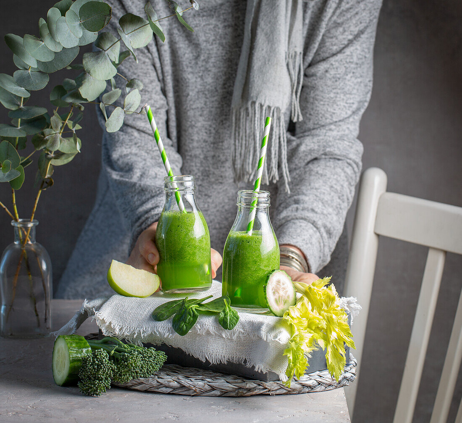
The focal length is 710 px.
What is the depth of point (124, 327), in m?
0.809
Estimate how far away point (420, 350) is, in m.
1.007
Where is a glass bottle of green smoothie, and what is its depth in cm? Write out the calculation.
Pixel: (249, 254)
Endpoints: (245, 311), (255, 193)
Span in the image = √((255 - 245)² + (311 - 193)²) = 118 px
Actual span ≈ 13.8 cm
Distance = focal length · actual span / span in the image = 710 · 13.8 / 118 = 83.0 cm
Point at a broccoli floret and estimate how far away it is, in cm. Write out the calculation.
Pixel: (127, 360)
Endpoints: (91, 348), (162, 364)
Span in the image = √((162 - 91)² + (364 - 348)²) = 73 px
Actual span ≈ 7.9 cm
Distance = focal length · actual span / span in the image = 710 · 7.9 / 73 = 76.8 cm
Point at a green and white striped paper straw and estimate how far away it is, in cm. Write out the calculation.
Pixel: (258, 175)
Endpoints: (248, 234), (269, 118)
Span in the image = √((269 - 248)² + (234 - 118)²) = 118 px
Actual span ≈ 14.3 cm
Distance = focal length · actual span / span in the image = 710 · 14.3 / 118 = 86.0 cm
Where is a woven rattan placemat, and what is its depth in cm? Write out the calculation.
Pixel: (234, 384)
Endpoints: (118, 385), (354, 378)
Span in the image = √((354 - 118)² + (385 - 378)²) = 236 px
Actual span ≈ 25.7 cm
Distance = focal length · actual span / span in the image = 710 · 25.7 / 236 = 77.3 cm
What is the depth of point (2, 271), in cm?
97.5
